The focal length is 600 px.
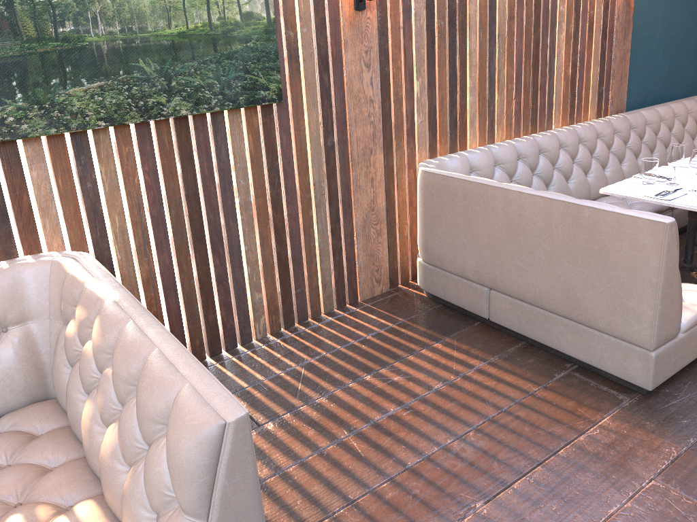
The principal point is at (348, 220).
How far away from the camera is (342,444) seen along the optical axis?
259 centimetres

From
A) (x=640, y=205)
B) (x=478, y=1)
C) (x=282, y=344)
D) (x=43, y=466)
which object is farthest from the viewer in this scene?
(x=640, y=205)

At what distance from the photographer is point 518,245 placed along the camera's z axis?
3.16 meters

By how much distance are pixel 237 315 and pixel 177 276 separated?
1.42 feet

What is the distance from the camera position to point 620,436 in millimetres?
2533

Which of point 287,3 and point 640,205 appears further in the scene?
point 640,205

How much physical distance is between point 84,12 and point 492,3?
2642 mm

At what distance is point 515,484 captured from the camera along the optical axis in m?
2.31

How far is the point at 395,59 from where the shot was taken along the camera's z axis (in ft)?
12.1

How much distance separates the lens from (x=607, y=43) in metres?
4.94

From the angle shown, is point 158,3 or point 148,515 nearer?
point 148,515

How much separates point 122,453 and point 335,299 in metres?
2.14

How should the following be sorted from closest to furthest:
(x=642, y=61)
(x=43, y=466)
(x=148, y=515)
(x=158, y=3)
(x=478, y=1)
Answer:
(x=148, y=515) → (x=43, y=466) → (x=158, y=3) → (x=478, y=1) → (x=642, y=61)

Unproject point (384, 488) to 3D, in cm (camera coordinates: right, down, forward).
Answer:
(14, 104, 233)

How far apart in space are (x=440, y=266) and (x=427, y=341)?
52cm

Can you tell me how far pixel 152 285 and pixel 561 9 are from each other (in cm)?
352

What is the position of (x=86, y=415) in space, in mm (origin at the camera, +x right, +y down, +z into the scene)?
(-889, 664, 2046)

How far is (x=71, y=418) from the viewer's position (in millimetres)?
2230

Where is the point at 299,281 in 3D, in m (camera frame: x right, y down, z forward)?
(-0.29, 0.36, 3.61)

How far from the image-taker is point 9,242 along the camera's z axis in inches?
104

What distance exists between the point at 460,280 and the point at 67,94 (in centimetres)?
230

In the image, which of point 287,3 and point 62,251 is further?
point 287,3

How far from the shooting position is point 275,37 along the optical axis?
10.2 feet
